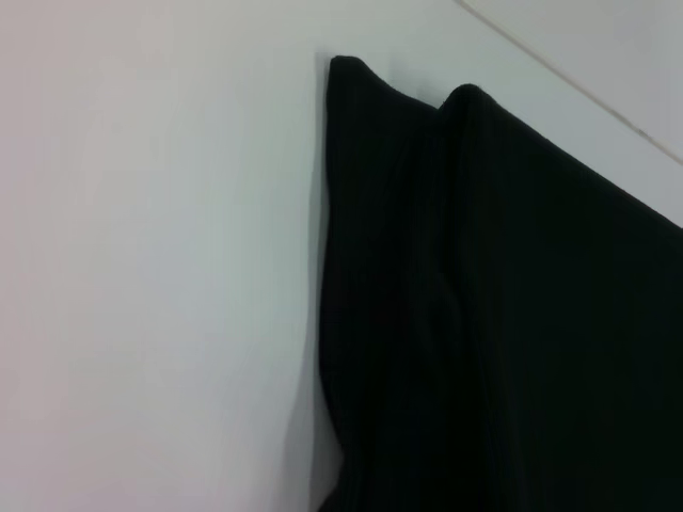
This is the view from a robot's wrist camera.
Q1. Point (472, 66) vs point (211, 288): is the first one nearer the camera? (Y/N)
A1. N

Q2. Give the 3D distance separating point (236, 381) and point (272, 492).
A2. Close to 34 millimetres.

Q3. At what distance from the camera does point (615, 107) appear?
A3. Approximately 419 millimetres.

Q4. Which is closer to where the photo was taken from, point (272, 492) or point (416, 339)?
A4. point (272, 492)

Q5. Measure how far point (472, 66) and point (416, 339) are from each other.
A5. It's about 164 millimetres.

